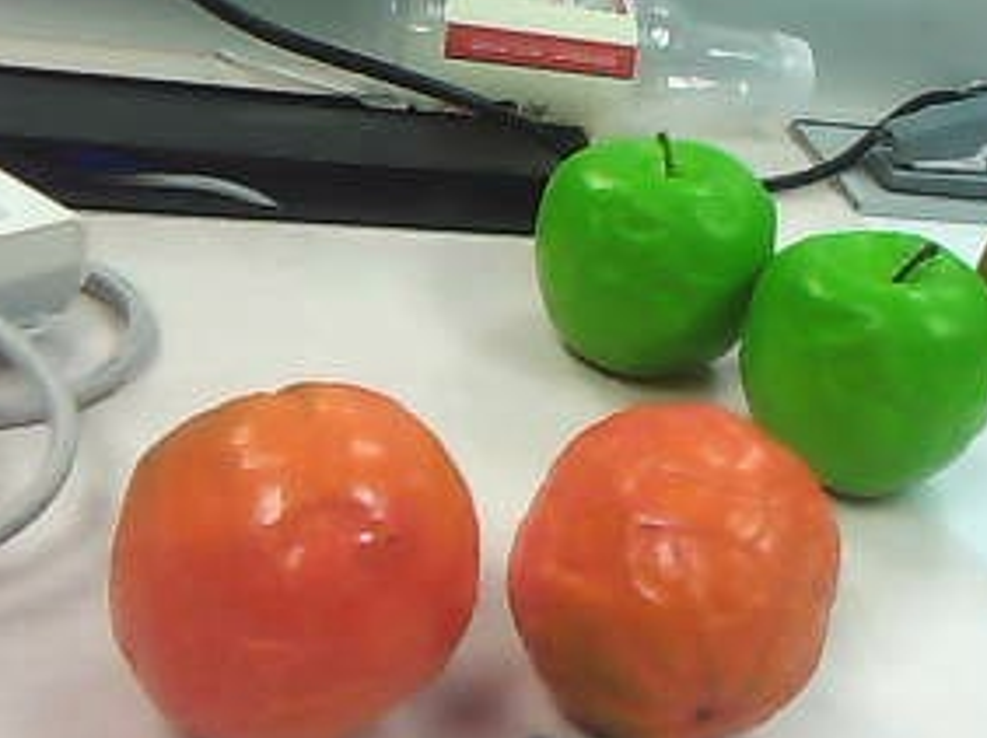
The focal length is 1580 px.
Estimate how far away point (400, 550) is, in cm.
32.1
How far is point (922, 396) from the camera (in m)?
0.46
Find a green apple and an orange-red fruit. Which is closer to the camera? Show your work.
Green apple: at (873, 334), depth ≈ 45.5 cm
Orange-red fruit: at (677, 536), depth ≈ 34.2 cm
Depths: 34.2 < 45.5
Closer to the camera: orange-red fruit
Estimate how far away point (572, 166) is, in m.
0.51
